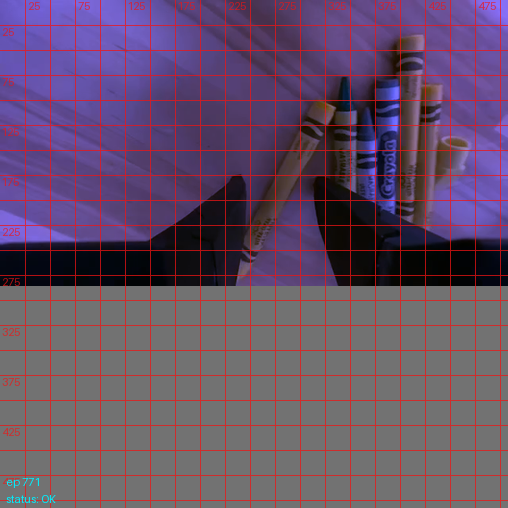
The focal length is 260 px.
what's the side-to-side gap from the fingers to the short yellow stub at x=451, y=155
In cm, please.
right: 7.0
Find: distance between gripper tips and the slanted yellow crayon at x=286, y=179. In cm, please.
0.5
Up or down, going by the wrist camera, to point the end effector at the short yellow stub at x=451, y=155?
up
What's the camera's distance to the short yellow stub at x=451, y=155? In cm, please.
10.6
